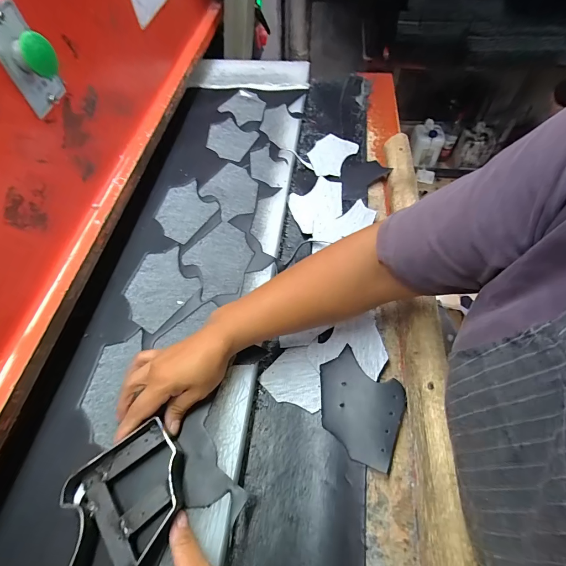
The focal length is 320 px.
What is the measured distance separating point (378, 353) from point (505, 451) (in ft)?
0.678

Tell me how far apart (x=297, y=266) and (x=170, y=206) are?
299 mm

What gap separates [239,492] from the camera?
0.329 metres

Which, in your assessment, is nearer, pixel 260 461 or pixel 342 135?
pixel 260 461

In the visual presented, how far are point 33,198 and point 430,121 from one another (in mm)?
2156

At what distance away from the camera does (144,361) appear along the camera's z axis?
1.237 feet

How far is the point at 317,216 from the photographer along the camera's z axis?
22.49 inches

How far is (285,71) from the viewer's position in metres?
0.765

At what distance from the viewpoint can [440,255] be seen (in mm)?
275

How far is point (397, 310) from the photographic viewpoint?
0.445m

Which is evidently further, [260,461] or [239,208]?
[239,208]

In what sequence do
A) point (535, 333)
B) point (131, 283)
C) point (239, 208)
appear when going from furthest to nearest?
point (239, 208) > point (131, 283) > point (535, 333)

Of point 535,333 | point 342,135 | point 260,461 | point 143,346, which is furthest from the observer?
point 342,135

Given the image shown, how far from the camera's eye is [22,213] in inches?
13.49

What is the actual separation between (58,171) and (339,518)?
1.679ft

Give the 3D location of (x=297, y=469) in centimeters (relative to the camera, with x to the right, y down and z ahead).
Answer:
(1.7, 21.7, 36.9)

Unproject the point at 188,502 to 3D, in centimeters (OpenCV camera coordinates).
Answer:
(-9.7, 22.6, 32.7)

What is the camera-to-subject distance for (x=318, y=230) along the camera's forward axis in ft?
1.819

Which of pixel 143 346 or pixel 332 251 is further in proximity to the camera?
pixel 143 346

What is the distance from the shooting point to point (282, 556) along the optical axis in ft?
1.094

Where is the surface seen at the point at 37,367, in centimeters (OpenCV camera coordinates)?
(-27.0, 9.3, 34.9)

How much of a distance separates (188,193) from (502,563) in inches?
23.02

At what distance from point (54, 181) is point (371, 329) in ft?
1.431
